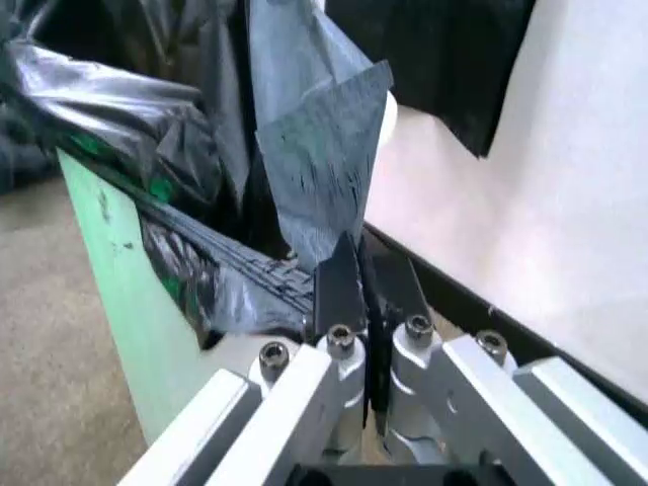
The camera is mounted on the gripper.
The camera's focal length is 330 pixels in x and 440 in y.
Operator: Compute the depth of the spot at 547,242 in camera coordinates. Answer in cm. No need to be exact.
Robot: 40 cm
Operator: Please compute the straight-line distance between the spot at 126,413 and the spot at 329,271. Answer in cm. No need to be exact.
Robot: 35 cm
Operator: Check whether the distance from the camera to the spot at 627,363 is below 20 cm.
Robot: no
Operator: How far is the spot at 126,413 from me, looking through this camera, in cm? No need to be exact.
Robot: 36 cm
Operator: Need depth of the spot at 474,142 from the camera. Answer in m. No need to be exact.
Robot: 0.36 m
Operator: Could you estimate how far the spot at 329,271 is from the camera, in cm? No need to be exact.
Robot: 11 cm
